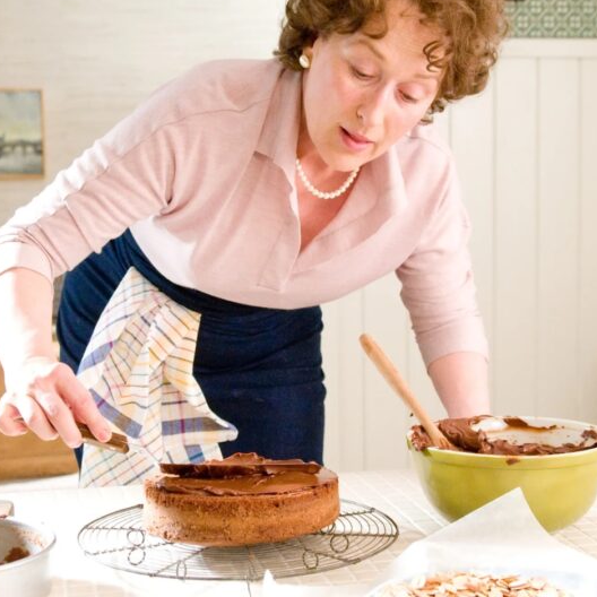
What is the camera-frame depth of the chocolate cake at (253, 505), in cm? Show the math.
Edge pixels: (144, 500), (340, 500)
Actual size across the view ≈ 21.7 cm
Size in pixels = 340 − 144 = 196 px
Focal length ≈ 1110 px
Depth = focal length × actual size ÷ size in pixels = 1110 × 21.7 ÷ 196 = 122.9 cm
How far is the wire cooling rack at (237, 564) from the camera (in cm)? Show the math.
Edge pixels: (77, 542), (398, 536)
Actual size across the view ≈ 36.4 cm
Size in pixels = √((398 − 77)² + (542 − 536)²) = 321 px
Depth = focal length × actual size ÷ size in pixels = 1110 × 36.4 ÷ 321 = 125.9 cm
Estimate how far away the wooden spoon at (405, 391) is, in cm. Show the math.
Edge pixels: (361, 334), (446, 449)
Actual size across the view ≈ 17.6 cm
Size in pixels = √((446 − 361)² + (449 − 334)²) = 143 px
Depth = focal length × actual size ÷ size in pixels = 1110 × 17.6 ÷ 143 = 136.6 cm
